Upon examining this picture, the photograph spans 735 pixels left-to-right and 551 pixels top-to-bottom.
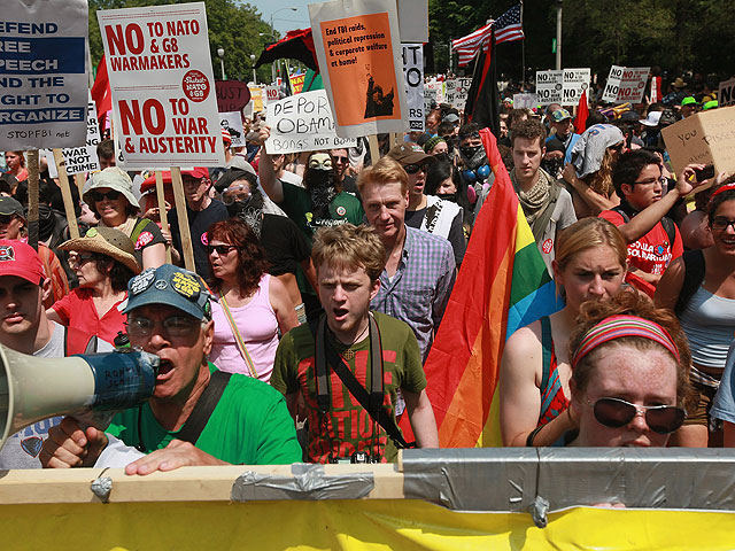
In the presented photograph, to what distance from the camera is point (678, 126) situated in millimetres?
4594

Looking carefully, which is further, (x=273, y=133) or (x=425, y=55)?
(x=425, y=55)

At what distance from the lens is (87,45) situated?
4.85 metres

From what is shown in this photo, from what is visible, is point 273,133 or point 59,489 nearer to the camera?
point 59,489

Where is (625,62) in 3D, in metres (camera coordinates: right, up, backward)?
(14.63, 12.09, -40.50)

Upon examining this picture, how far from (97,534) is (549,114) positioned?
14160mm

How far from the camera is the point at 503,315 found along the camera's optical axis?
3248mm

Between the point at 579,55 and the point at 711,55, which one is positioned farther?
the point at 579,55

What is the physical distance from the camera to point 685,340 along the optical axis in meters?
2.13

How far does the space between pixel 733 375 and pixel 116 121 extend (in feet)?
13.5

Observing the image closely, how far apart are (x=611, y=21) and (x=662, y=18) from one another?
7.84 feet

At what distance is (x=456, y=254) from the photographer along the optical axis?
4801 millimetres

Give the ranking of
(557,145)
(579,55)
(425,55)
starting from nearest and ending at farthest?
1. (557,145)
2. (425,55)
3. (579,55)

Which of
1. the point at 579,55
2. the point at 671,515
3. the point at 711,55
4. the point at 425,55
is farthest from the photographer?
the point at 579,55

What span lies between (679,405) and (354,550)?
95 centimetres

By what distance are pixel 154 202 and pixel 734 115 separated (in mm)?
4583

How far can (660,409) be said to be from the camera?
5.80ft

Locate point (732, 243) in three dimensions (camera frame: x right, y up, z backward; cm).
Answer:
(166, 14, -324)

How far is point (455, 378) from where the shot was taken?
336cm

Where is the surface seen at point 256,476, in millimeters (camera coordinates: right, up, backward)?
(-229, -416, -1474)

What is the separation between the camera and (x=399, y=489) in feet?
4.86

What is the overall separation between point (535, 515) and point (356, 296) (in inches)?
58.7

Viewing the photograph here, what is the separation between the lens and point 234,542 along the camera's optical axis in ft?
5.24
